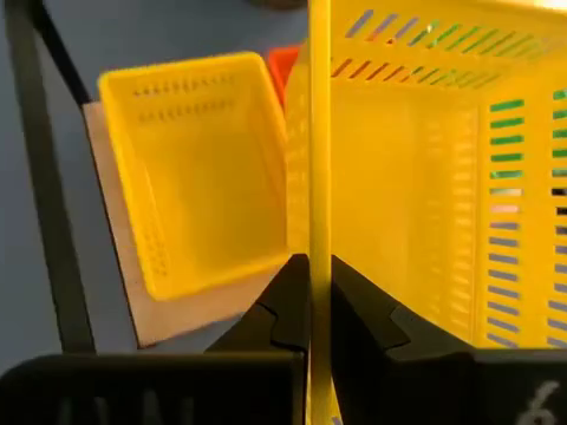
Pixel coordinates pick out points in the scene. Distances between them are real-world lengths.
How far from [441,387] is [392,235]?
0.144 m

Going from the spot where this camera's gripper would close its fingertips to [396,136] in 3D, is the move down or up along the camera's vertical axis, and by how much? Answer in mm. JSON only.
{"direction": "up", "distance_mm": 55}

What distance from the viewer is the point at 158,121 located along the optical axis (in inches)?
12.22

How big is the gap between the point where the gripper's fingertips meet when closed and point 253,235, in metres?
0.212

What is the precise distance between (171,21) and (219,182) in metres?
0.215

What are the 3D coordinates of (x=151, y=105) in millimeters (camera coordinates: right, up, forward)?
(-101, 82, 295)

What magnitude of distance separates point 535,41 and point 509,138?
0.041 m

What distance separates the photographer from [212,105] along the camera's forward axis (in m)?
0.320

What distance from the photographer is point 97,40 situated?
1.290 ft

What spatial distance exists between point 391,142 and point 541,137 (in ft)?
0.203

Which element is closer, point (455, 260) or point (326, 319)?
point (326, 319)

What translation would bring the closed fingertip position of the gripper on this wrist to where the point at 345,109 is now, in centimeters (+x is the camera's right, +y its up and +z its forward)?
(1.7, 6.6, 6.8)

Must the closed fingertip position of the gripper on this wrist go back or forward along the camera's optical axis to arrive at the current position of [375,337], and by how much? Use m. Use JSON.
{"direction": "back", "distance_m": 0.045}

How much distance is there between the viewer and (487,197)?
7.12 inches

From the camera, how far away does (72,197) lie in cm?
33.0

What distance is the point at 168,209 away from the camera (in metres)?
0.311

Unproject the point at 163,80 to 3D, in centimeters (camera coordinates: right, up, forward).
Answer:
(-8.6, 9.5, 27.6)

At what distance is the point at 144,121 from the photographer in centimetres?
30.4

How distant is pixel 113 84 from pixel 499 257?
0.257 metres

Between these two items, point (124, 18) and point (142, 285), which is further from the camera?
point (124, 18)

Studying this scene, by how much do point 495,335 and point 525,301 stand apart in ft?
0.076

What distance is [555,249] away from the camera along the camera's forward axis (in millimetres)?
157

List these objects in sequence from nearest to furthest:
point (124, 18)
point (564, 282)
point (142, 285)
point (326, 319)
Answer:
point (326, 319), point (564, 282), point (142, 285), point (124, 18)

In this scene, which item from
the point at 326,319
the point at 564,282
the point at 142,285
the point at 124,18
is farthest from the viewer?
the point at 124,18

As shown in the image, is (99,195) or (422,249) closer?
(422,249)

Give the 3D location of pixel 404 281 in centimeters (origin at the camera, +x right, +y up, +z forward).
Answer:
(5.9, -3.3, 18.5)

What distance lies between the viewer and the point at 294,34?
434 mm
